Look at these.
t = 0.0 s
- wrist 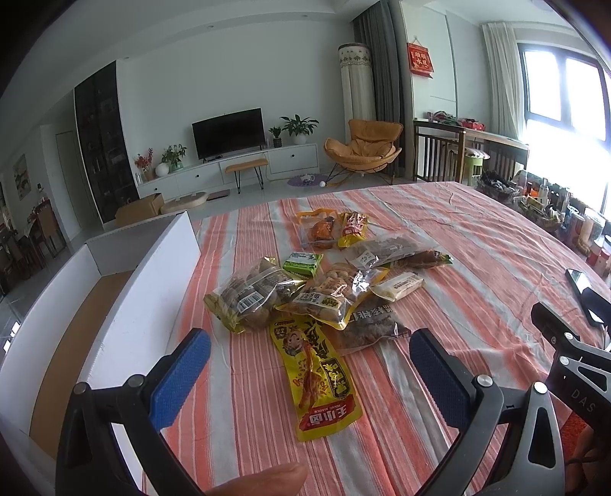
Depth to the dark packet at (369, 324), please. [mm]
Looks like 252 mm.
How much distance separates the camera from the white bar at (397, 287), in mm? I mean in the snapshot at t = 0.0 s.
Its depth is about 283 mm.
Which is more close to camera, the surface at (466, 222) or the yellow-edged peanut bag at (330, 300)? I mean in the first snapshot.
The yellow-edged peanut bag at (330, 300) is in front.
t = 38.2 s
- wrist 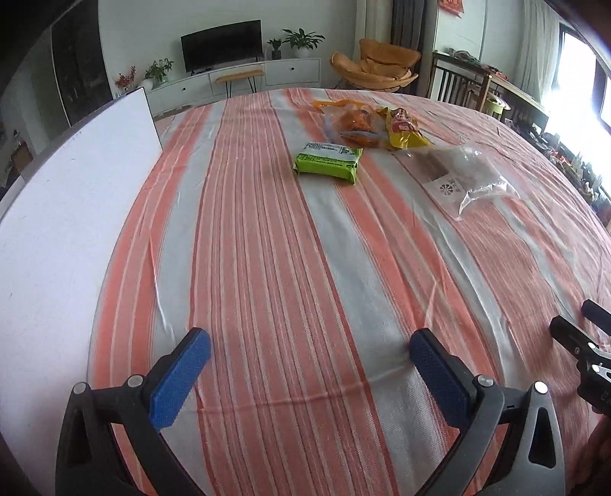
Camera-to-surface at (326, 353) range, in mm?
The camera is 108 mm from the surface at (326, 353).
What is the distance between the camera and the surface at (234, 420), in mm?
It's 87 mm away.
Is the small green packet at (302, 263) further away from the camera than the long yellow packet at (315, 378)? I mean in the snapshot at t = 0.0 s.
Yes
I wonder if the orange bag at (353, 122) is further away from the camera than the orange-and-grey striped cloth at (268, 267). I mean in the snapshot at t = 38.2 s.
Yes
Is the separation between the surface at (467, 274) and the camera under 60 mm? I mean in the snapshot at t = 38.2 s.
No
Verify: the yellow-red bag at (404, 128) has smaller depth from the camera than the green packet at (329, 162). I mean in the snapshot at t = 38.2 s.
No
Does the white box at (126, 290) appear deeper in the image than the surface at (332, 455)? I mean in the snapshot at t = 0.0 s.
Yes
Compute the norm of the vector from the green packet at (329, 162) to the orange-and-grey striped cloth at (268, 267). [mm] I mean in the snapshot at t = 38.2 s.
It's about 109 mm.
